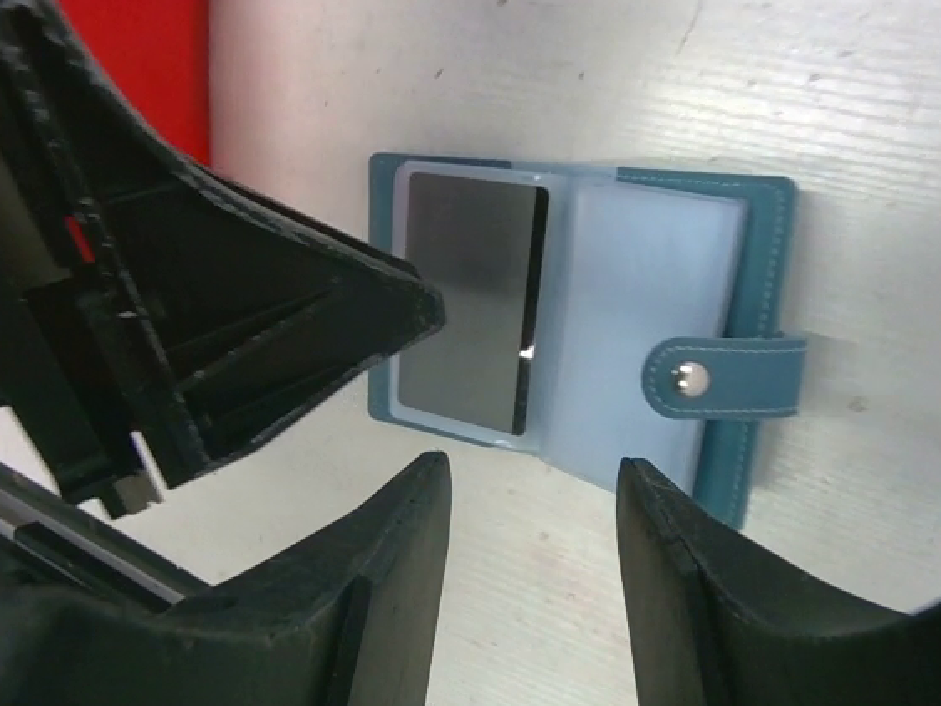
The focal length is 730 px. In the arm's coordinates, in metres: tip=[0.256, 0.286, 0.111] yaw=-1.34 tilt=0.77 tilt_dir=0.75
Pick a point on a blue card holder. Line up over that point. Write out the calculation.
Blue card holder: pixel (657, 393)
Going straight down, the gripper lands at: (672, 372)
Error right in the picture ≈ 0.012 m (as if seen from straight overhead; perspective puts the point's pixel left of the landing spot)
Error up in the picture ≈ 0.006 m (as if seen from straight overhead; perspective puts the point's pixel below the landing spot)
Picture right, in the arm's axes = (cos(yaw), sin(yaw)) = (cos(-1.34), sin(-1.34)) = (0.229, -0.973)
Picture up, in the arm's axes = (-sin(yaw), cos(yaw)) = (0.973, 0.229)
Move = error right × picture right + error up × picture up = 0.012 × (0.229, -0.973) + 0.006 × (0.973, 0.229) = (0.009, -0.010) m
New position = tip + move = (0.256, 0.286) + (0.009, -0.010) = (0.265, 0.276) m
Distance to move = √(0.009² + (-0.010)²) = 0.013 m
Lined up before the move (within 0.02 m)? 0.013 < 0.02, so yes
